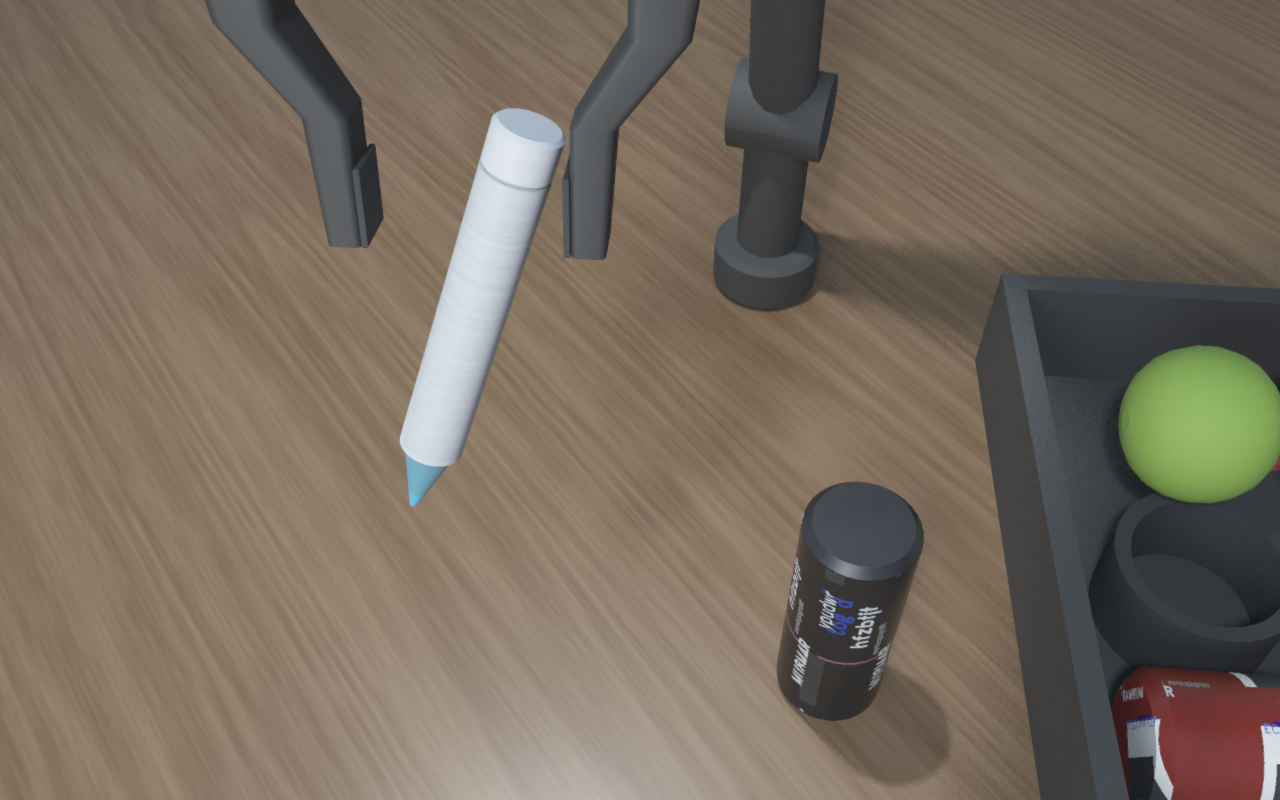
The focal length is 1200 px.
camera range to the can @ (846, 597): 51.8 cm
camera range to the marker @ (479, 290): 27.1 cm
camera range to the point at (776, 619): 64.3 cm
